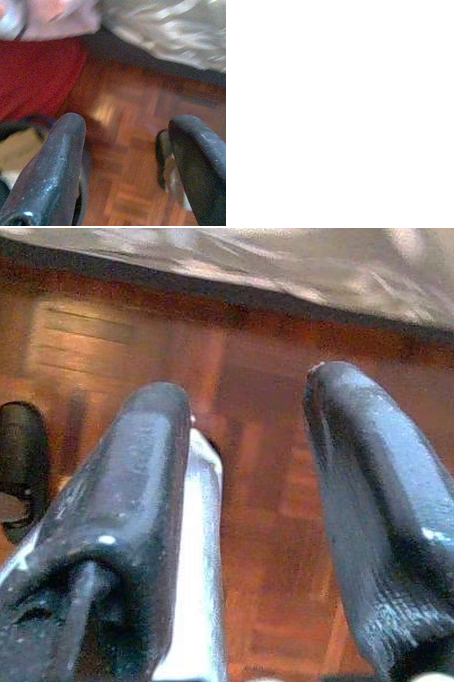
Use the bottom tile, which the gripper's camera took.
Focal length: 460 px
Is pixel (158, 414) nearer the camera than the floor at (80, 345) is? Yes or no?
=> yes
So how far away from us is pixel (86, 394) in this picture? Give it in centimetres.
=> It's 65.0 centimetres away.
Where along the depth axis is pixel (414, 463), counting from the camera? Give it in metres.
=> It's roughly 0.062 metres from the lens.
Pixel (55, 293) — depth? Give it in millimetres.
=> It's about 620 millimetres away.
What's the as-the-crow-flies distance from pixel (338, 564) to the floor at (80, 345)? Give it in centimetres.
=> Close to 62.7 centimetres.
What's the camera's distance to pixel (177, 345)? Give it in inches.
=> The camera is 25.5 inches from pixel (177, 345).
